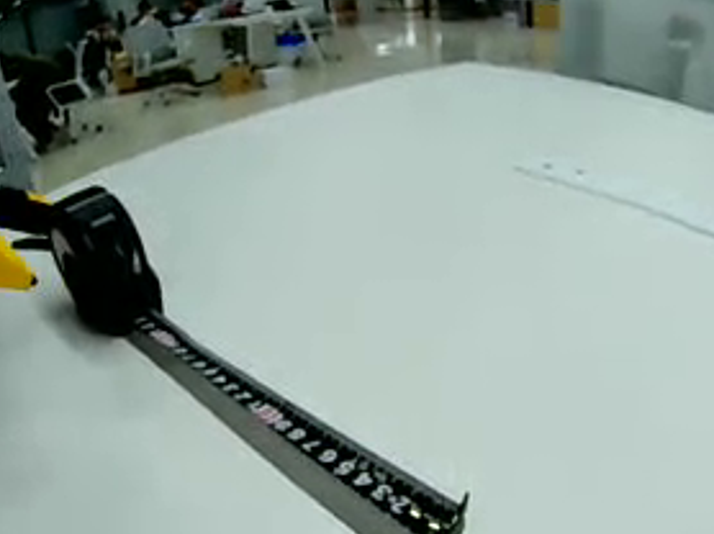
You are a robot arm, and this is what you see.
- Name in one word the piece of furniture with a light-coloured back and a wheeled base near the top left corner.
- Chair
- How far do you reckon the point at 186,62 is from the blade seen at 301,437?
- 5.215 m.
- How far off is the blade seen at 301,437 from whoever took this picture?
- 0.226 m.
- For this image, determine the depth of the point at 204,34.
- 4.660 m.
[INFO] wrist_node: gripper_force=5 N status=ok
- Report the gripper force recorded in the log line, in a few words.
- 5 N
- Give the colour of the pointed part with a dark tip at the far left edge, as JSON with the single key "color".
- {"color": "yellow"}
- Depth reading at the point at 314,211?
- 0.451 m.
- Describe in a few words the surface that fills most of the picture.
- A smooth white tabletop
